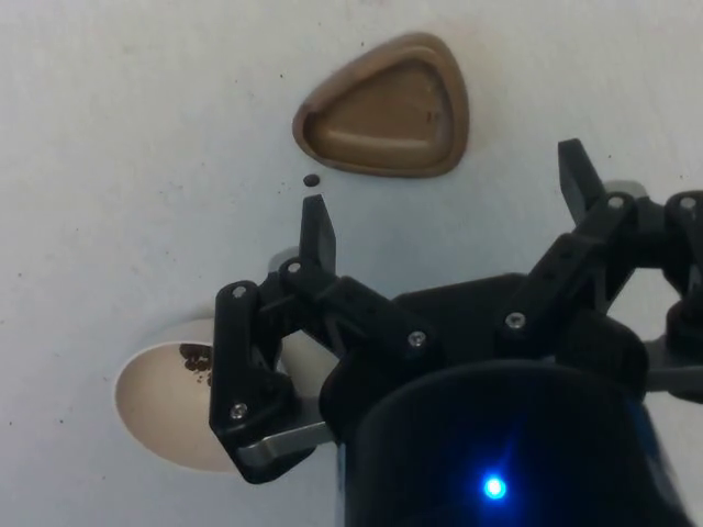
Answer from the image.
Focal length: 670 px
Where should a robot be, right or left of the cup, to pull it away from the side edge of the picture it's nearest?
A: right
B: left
A
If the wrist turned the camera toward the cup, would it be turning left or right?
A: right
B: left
B
